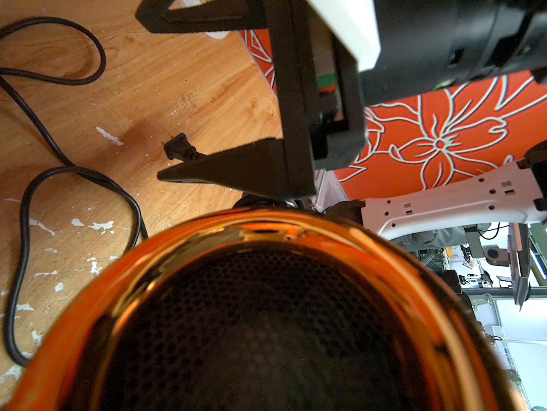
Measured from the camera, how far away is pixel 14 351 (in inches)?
6.24

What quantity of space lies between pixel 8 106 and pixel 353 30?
27.1cm

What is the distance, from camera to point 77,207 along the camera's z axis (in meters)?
0.204

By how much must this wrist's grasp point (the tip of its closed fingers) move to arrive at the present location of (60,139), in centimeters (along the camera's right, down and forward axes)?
(-19.5, -10.6, 10.8)

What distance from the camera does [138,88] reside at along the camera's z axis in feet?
0.903

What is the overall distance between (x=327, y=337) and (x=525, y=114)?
72.0cm

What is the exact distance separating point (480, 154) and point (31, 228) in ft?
2.714

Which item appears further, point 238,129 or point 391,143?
point 391,143

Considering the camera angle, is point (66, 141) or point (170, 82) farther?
point (170, 82)

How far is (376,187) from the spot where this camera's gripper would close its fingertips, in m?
0.726

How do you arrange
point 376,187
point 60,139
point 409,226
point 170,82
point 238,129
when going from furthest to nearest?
point 376,187, point 238,129, point 409,226, point 170,82, point 60,139

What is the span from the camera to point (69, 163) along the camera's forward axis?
0.204 metres

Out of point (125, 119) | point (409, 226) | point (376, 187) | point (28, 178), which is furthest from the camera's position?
point (376, 187)

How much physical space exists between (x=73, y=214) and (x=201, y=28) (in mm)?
186

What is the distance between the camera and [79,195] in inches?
8.16

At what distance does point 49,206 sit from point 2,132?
0.209 feet

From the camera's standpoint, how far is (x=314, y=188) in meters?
0.092

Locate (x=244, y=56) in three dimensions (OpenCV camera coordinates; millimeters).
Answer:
(-63, -298, 481)

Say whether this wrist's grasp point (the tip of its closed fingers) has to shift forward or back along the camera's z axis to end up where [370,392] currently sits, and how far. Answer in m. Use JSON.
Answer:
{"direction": "back", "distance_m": 0.042}

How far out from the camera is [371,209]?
410 mm

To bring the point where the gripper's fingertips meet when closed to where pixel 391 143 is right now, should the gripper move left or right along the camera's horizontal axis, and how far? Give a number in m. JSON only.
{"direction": "right", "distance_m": 0.322}

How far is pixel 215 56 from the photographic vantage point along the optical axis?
40.5 centimetres

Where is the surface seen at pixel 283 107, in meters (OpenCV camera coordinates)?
(0.003, -0.034, 0.085)

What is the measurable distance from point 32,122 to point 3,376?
18.3cm

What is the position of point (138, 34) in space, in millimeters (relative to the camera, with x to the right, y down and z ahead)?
(-179, -213, 292)

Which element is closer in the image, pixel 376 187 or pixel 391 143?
pixel 391 143

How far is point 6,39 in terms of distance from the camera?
7.39 inches
